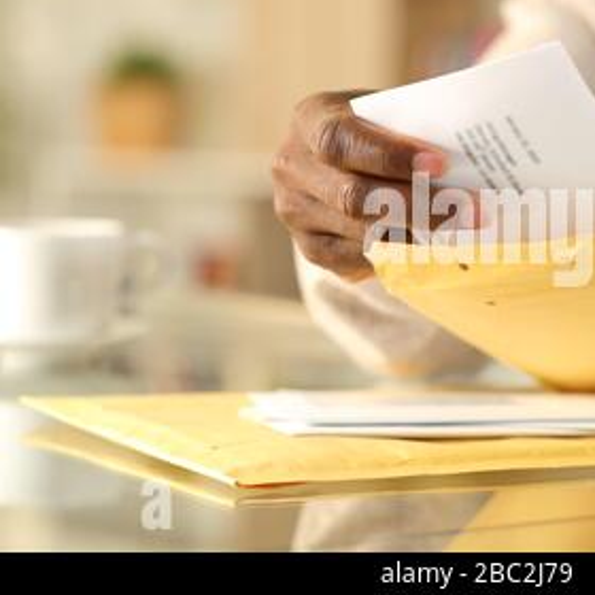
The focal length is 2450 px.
Tell me how far into the scene the stack of envelope at (494, 413) sits, measured from the camera.
A: 57.7 centimeters
B: 198.6 centimeters
C: 31.1 centimeters
D: 107.1 centimeters
=> D
